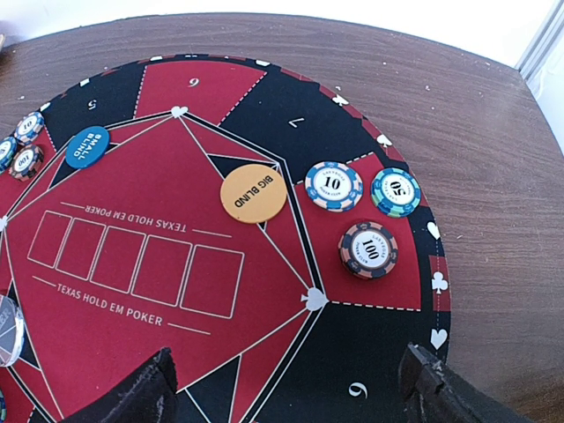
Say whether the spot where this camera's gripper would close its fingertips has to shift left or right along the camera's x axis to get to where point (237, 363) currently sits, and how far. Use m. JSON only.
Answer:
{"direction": "left", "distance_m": 0.032}

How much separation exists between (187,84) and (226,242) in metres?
0.178

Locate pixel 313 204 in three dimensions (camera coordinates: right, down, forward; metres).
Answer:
(0.020, -0.004, 0.220)

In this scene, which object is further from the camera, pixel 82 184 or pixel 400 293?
pixel 82 184

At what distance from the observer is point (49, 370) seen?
147 millimetres

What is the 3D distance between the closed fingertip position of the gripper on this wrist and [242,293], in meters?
0.100

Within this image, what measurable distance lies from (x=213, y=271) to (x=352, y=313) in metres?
0.095

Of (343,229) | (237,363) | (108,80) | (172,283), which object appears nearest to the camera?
(237,363)

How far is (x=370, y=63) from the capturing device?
313 millimetres

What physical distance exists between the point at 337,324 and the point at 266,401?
0.218ft

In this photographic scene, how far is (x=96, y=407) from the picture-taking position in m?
0.053

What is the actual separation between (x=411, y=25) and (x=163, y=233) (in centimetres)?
44.1

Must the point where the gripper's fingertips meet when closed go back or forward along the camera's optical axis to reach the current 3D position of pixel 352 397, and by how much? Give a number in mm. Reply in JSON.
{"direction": "forward", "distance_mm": 67}

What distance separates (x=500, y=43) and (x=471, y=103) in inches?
8.19

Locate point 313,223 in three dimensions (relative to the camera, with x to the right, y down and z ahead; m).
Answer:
(0.019, 0.010, 0.213)

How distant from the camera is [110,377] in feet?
0.501

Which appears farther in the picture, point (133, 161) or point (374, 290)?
point (133, 161)

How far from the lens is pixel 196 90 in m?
0.271

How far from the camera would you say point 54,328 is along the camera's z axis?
162 millimetres

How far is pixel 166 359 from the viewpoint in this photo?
0.086 meters

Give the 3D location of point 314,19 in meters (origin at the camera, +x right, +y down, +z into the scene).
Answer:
(0.039, -0.262, 0.356)

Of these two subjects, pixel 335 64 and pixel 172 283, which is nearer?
pixel 172 283

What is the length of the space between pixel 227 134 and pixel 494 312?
0.266 m

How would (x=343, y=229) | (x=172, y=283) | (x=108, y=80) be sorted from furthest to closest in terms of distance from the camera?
1. (x=108, y=80)
2. (x=343, y=229)
3. (x=172, y=283)

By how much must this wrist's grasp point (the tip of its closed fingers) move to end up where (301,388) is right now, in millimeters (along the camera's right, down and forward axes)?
(8, 55, 69)

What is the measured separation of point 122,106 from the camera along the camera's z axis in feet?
0.853

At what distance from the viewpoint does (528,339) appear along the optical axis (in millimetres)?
176
